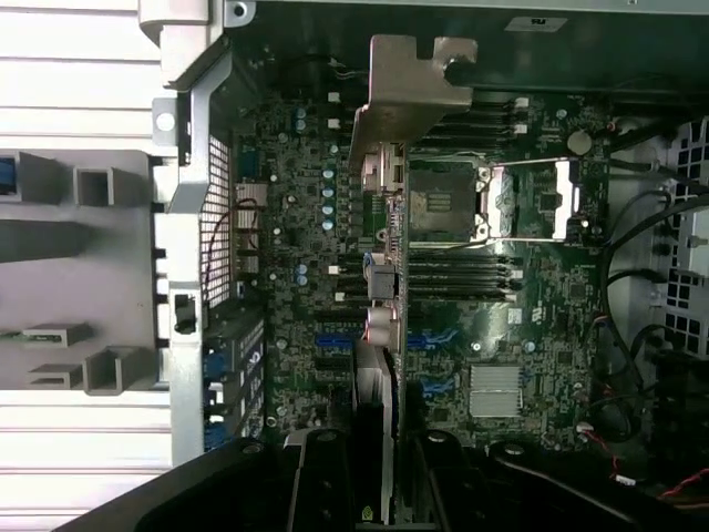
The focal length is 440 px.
Input: distance camera pixel (451, 396)
Output: 0.375m
Input: How much distance lies between pixel (471, 109) and pixel (297, 338), point to point?
Output: 0.236m
Input: Depth-wise, pixel (199, 71) or pixel (471, 109): which comes first?
Output: pixel (199, 71)
Input: Can you tell how far pixel (297, 338) is from the camera?
Output: 0.369m
Input: how about pixel (528, 172), is it farther than 0.6m from the camera
True or false?
Output: false
